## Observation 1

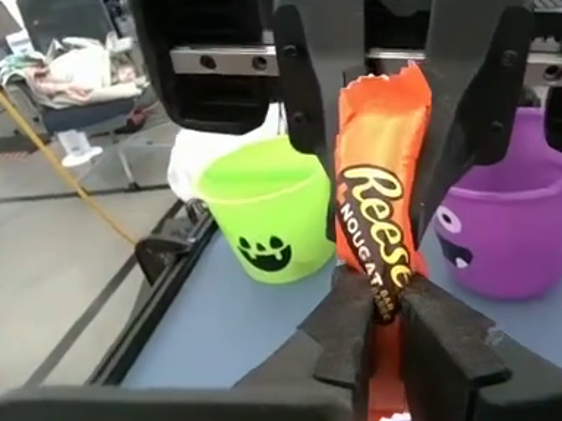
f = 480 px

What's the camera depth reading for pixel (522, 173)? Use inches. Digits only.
17

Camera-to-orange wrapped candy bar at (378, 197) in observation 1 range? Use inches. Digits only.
4

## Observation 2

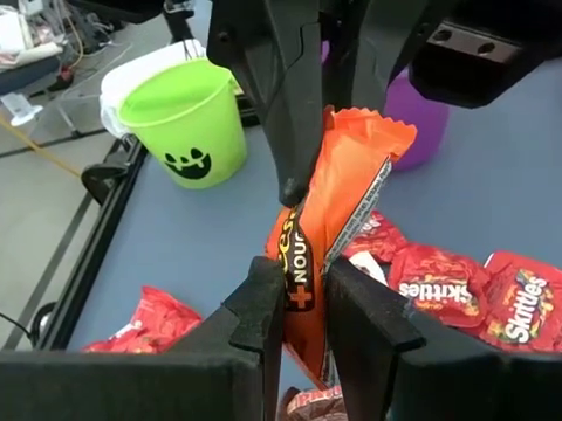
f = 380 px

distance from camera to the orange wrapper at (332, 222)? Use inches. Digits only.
4

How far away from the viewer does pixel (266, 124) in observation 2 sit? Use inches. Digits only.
5

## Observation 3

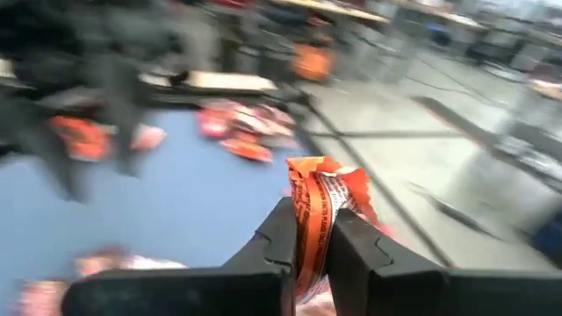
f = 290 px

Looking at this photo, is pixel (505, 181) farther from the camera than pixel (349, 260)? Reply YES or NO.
YES

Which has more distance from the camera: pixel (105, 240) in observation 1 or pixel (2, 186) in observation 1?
pixel (2, 186) in observation 1

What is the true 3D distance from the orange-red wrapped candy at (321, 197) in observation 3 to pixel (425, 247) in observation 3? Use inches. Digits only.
71

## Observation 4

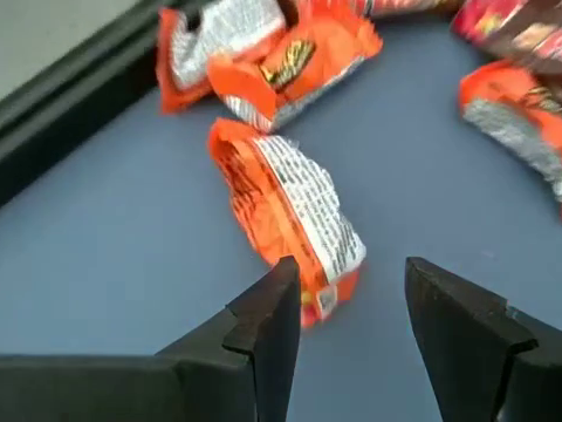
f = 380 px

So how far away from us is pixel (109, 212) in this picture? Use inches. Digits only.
6

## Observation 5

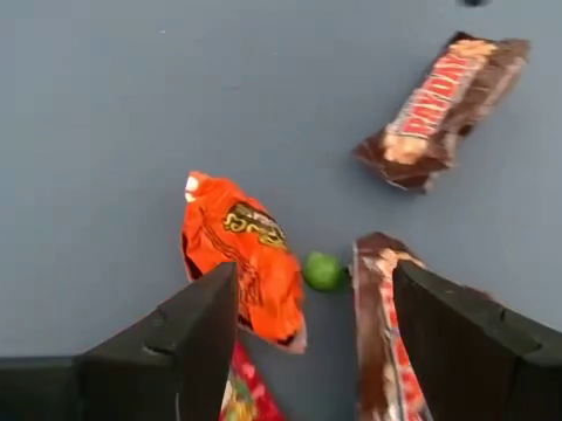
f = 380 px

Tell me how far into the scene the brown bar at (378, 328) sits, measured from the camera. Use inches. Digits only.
5

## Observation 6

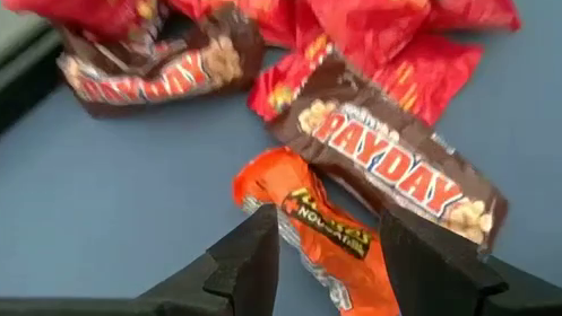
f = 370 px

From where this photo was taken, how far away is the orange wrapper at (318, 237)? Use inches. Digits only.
5

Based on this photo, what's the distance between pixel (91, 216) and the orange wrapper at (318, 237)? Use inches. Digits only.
4

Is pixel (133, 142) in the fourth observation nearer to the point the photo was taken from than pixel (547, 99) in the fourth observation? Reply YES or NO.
NO

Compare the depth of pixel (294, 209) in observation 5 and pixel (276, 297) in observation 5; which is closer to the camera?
pixel (276, 297) in observation 5

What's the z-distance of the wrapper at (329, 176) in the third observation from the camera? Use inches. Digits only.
4

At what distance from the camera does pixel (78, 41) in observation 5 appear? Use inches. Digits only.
7

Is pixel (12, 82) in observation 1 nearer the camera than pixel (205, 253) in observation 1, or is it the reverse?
pixel (205, 253) in observation 1

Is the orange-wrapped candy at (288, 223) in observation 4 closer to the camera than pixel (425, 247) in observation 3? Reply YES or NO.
YES

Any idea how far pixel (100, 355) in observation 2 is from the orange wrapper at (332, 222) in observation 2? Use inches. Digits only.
3

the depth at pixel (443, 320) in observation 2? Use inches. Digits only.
11

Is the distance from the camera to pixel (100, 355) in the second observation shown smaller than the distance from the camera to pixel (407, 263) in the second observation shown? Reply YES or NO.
YES

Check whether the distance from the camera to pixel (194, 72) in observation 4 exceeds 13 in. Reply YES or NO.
NO

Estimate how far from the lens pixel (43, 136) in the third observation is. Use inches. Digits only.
7

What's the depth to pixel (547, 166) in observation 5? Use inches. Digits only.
7

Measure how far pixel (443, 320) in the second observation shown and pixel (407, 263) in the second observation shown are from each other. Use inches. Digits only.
2

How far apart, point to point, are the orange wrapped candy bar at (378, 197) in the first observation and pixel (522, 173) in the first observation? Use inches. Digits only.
16

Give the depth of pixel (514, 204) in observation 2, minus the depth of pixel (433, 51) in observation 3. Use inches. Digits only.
-160

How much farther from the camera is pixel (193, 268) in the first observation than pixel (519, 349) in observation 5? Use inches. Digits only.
20

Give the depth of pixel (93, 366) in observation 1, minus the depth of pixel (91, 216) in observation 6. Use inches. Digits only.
63

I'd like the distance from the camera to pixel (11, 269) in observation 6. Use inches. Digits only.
6

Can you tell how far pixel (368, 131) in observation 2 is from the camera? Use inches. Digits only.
4

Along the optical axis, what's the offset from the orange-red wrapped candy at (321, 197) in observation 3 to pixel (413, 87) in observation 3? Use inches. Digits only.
155

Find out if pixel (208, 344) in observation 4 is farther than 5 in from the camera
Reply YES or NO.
NO

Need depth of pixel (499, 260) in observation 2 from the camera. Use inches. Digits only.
12

